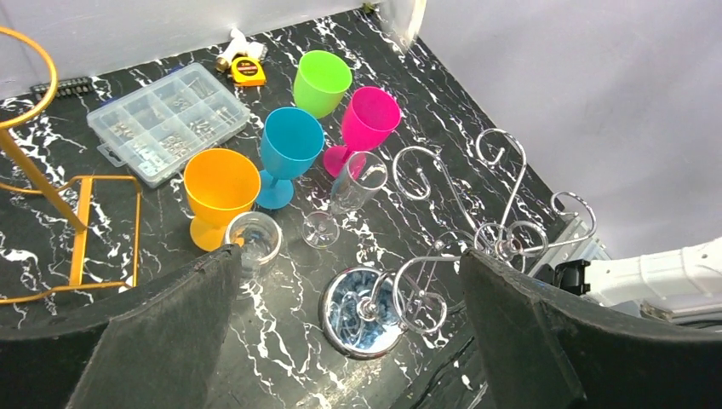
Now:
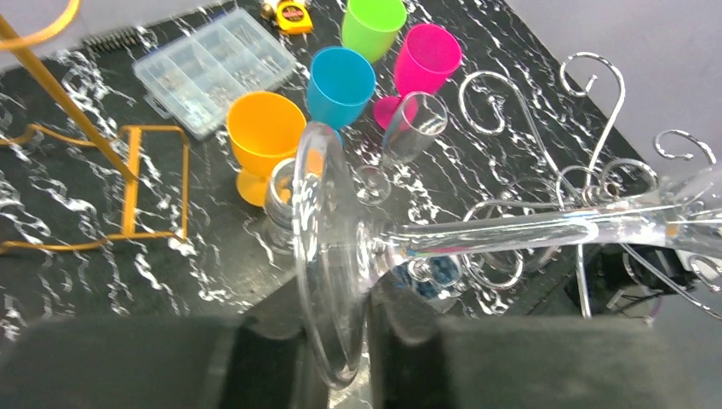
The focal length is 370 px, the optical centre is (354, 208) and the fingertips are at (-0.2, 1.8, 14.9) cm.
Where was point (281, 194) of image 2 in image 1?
[235, 242]
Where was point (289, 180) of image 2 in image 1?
[244, 230]
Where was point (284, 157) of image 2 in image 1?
[240, 210]
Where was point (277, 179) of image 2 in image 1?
[232, 229]
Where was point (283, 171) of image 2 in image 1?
[237, 223]
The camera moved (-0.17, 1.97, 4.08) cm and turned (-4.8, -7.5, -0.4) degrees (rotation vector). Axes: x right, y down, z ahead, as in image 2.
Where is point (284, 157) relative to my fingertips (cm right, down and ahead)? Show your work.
Same point in image 1: (240, 210)
Lens distortion: small
With the camera's turn undone = (240, 210) rotated by (4.8, 7.5, 0.4) degrees = (291, 179)
Parallax in y = 179 - 157 = 22 px
Pixels from centre = 179 - 208 = -29 px
Depth = (focal length * move down - pixels from centre * move ahead) / parallax = (370 * 1.97 - (-29) * 4.08) / 22 = (728.9 - (-118.32)) / 22 = 847.22 / 22 = 38.5 cm
Right of the camera = (x - centre x) * depth / focal length = (284 - 354) * 38.5 / 370 = -7.3 cm
Down from the camera = (y - centre y) * depth / focal length = (157 - 208) * 38.5 / 370 = -5.3 cm
Offset = (right, down, depth) - fingertips = (-7.3, -5.3, 38.5) - (-0.2, 1.8, 14.9) = (-7.1, -7.1, 23.6) cm
Between the fingers? no
